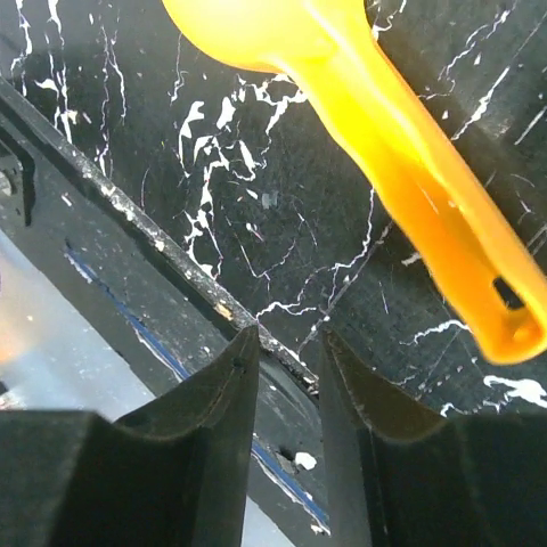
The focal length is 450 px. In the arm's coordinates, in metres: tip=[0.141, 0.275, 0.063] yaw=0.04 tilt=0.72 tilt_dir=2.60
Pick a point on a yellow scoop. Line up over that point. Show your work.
Yellow scoop: pixel (318, 42)
Spot straight below the gripper: (360, 279)
Error right in the picture ≈ -0.013 m
Error up in the picture ≈ 0.087 m
Picture right, in the arm's axes = (cos(yaw), sin(yaw)) = (cos(0.04), sin(0.04)) = (0.999, 0.040)
Picture up, in the arm's axes = (-sin(yaw), cos(yaw)) = (-0.040, 0.999)
Move = error right × picture right + error up × picture up = -0.013 × (0.999, 0.040) + 0.087 × (-0.040, 0.999) = (-0.016, 0.086) m
Target = tip + move = (0.141, 0.275) + (-0.016, 0.086) = (0.125, 0.361) m
Distance to move = √((-0.016)² + 0.086²) = 0.087 m
Lined up already (within 0.02 m)? 0.087 ≥ 0.02, so no
